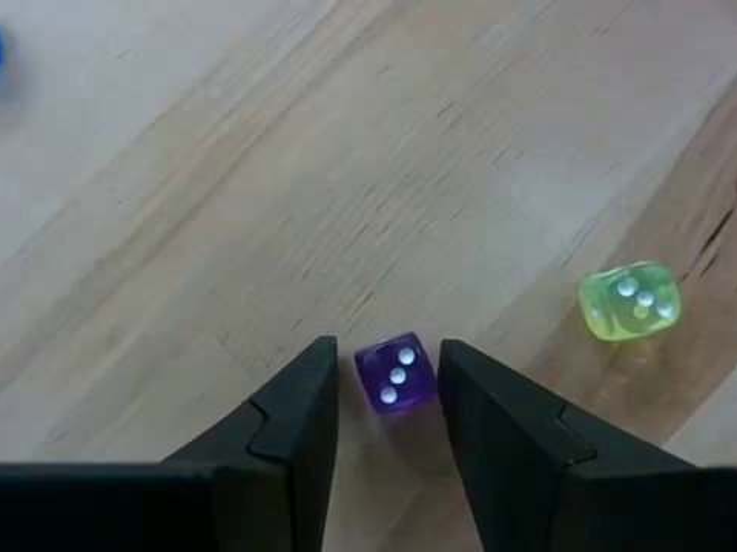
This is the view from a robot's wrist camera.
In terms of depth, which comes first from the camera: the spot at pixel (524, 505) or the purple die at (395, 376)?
spot at pixel (524, 505)
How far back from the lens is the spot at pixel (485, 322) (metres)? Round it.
0.10
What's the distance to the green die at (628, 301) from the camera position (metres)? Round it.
0.10
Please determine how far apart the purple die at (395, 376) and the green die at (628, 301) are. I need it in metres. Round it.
0.05
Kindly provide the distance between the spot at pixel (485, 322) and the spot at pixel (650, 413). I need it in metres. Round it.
0.04
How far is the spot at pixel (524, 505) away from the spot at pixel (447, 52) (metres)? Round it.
0.09
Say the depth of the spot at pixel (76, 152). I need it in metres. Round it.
0.11
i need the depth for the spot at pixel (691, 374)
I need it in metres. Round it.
0.10
